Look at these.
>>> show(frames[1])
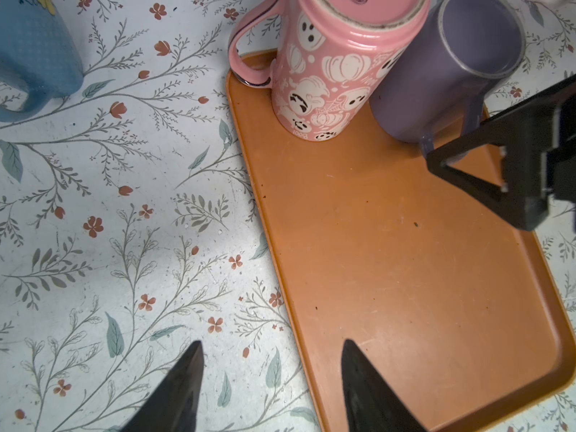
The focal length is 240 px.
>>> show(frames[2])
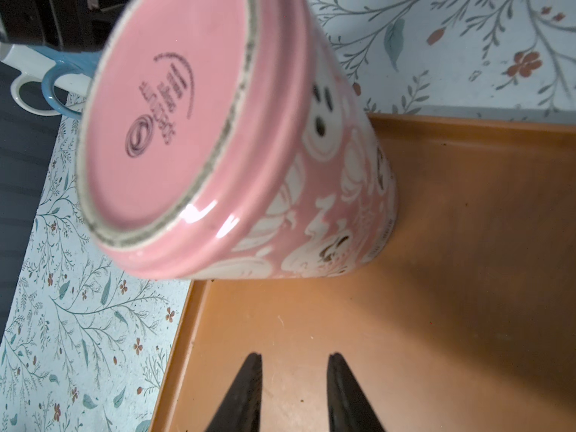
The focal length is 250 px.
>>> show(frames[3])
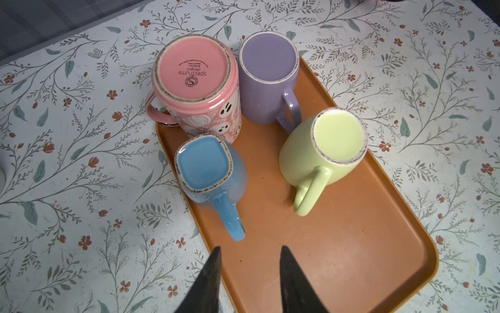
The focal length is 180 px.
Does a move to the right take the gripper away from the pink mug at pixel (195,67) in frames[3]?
Yes.
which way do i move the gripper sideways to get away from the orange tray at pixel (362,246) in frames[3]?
Left.
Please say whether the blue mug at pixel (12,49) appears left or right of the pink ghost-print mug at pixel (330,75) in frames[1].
Left.
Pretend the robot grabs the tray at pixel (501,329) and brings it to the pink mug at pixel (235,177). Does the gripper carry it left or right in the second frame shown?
Left.
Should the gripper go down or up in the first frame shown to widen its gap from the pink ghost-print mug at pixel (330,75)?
Down.
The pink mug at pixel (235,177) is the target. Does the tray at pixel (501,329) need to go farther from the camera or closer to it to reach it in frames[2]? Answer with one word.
Closer.
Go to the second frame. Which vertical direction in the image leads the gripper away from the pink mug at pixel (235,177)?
Down.
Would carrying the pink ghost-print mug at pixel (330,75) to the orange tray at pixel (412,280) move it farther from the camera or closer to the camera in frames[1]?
Farther.
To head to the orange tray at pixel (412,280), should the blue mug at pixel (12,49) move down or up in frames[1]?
Down.
